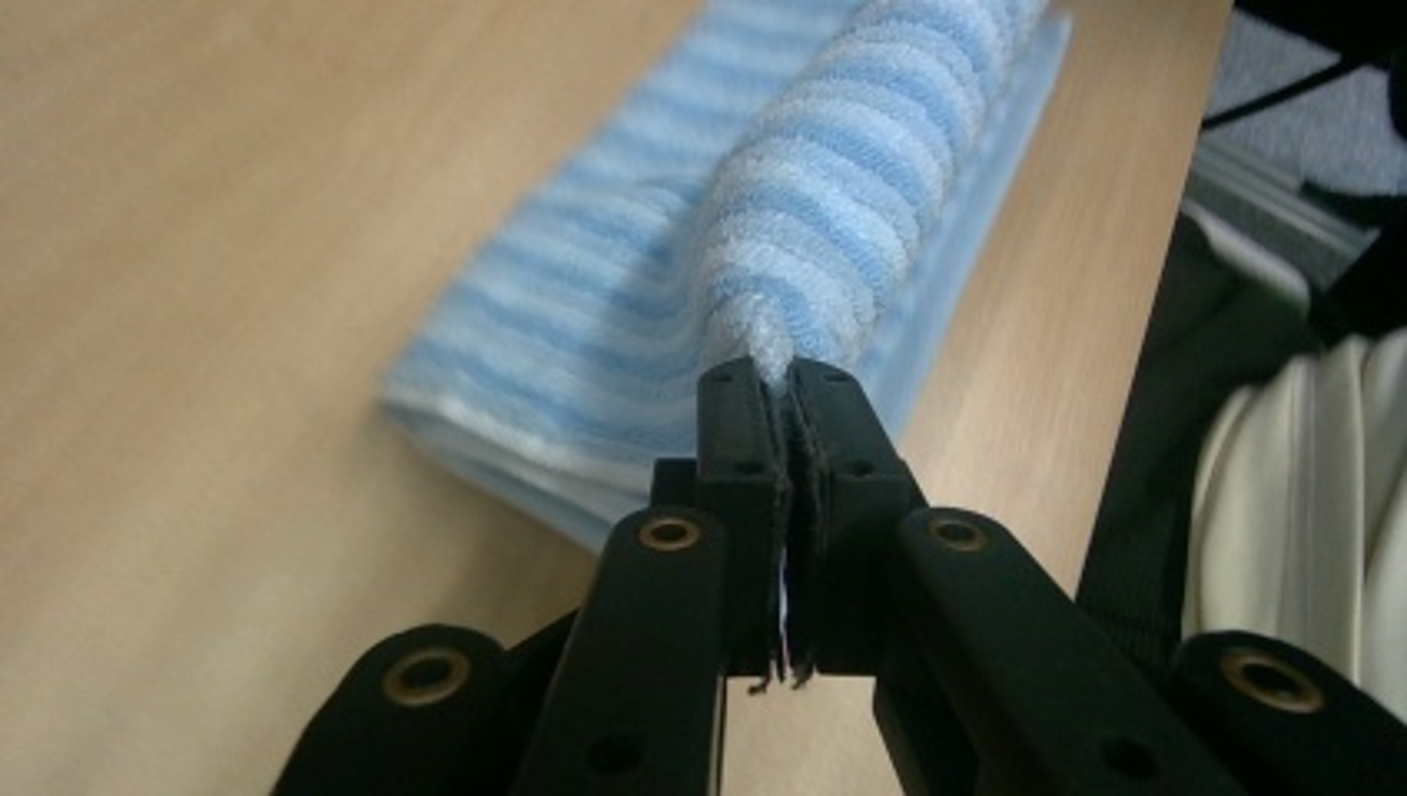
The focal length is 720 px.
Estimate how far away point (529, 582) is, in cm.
18.3
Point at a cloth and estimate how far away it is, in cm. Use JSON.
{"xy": [1295, 552], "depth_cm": 21.9}
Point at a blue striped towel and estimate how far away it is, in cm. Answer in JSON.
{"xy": [758, 223], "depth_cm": 15.9}
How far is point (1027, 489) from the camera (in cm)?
20.9
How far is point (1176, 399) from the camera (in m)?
0.28
